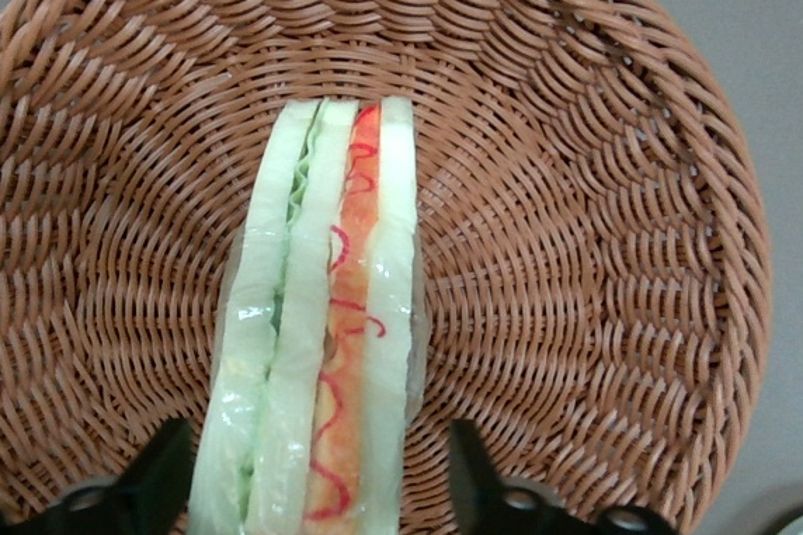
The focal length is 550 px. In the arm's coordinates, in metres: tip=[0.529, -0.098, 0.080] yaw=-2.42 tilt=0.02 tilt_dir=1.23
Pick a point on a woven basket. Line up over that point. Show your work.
Woven basket: pixel (586, 271)
Where the gripper would land: (324, 437)
Error right in the image ≈ 0.102 m
Error up in the image ≈ 0.037 m
Image right, in the arm's axes = (cos(yaw), sin(yaw)) = (cos(-2.42), sin(-2.42)) = (-0.751, -0.661)
Image up, in the arm's axes = (-sin(yaw), cos(yaw)) = (0.661, -0.751)
Move = error right × image right + error up × image up = 0.102 × (-0.751, -0.661) + 0.037 × (0.661, -0.751) = (-0.052, -0.095) m
New position = tip + move = (0.529, -0.098) + (-0.052, -0.095) = (0.477, -0.193) m
Length of the move = √((-0.052)² + (-0.095)²) = 0.108 m
Lined up already (within 0.02 m)? 0.108 ≥ 0.02, so no
